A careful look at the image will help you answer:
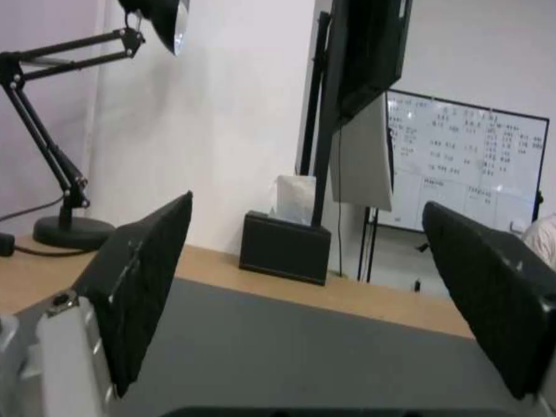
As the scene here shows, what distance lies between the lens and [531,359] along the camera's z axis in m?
0.076

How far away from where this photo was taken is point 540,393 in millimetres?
76

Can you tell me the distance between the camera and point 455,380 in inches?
15.08

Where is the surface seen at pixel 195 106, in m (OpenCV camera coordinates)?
(-0.216, -0.203, 0.799)

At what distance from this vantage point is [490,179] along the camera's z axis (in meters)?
2.805

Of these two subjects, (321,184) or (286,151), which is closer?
(286,151)

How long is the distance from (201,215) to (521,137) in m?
3.227

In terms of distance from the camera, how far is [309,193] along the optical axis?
70.5cm

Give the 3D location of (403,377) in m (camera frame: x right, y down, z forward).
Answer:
(0.158, 0.159, 0.372)

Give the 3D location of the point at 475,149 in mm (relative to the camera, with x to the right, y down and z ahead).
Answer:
(1874, -419, 2785)

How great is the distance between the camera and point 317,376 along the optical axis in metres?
0.337

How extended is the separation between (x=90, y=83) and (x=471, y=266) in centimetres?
89.3

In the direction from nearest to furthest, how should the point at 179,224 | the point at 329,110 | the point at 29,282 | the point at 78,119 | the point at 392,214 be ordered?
the point at 179,224 → the point at 29,282 → the point at 78,119 → the point at 329,110 → the point at 392,214

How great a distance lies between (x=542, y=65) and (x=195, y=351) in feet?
12.314

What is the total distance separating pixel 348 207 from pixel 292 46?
7.508 feet

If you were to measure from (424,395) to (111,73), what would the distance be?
872mm

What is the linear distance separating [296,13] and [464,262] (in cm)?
79.5

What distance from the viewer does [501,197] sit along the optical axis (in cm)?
289.1

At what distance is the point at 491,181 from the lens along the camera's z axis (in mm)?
2806

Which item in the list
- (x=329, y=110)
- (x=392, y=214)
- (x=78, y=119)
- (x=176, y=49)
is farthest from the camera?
(x=392, y=214)

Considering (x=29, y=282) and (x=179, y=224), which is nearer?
(x=179, y=224)

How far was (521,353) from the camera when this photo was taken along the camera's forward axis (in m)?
0.079

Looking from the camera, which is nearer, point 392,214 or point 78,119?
point 78,119
